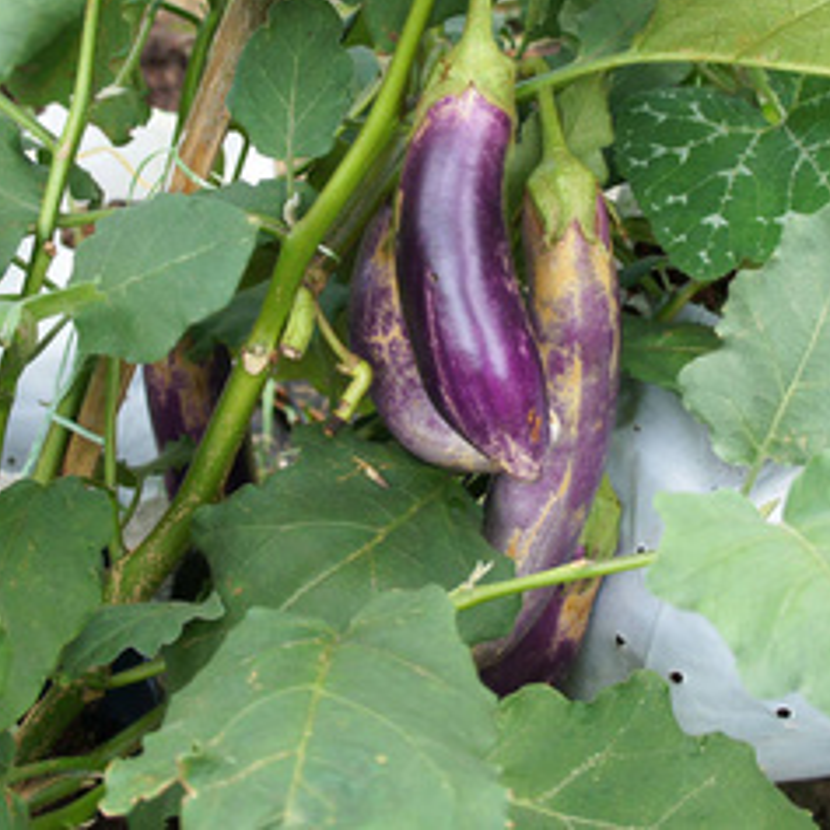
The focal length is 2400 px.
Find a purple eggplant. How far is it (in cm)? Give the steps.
Pixel: (569, 383)
Endpoints: (527, 656), (548, 103)
Apparent size = √((548 - 527)² + (656 - 103)²) = 553 px
Actual size ≈ 20.2 cm
Depth = focal length · actual size / apparent size = 2400 · 20.2 / 553 = 87.7 cm
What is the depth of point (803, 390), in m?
0.833
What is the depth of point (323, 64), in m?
0.886
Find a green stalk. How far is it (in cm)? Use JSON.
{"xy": [299, 257], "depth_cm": 84.0}
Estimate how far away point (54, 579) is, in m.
0.823
